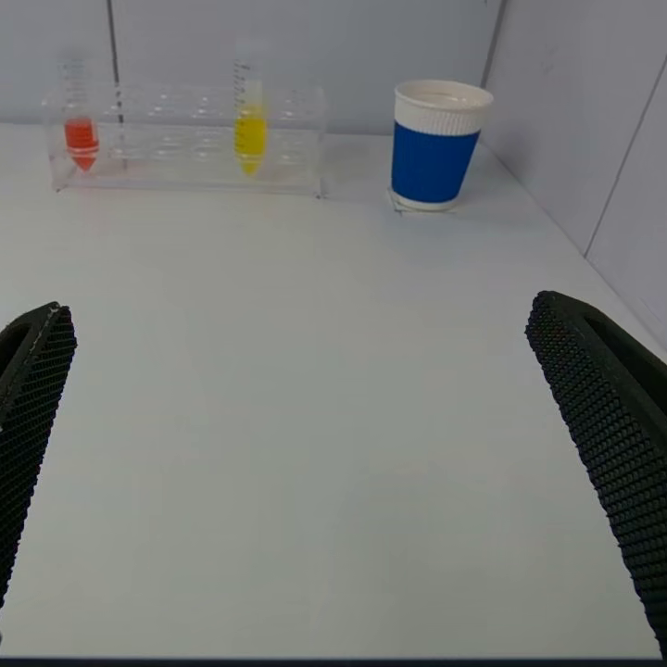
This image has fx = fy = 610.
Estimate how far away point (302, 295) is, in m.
0.403
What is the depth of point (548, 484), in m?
0.279
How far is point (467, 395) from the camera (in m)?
0.329
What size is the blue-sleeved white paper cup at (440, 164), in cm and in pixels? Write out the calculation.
Real size ~ 10.8 cm
Edge pixels: (438, 210), (444, 81)
Apparent size = sqrt((444 - 438)**2 + (210 - 81)**2) = 129 px
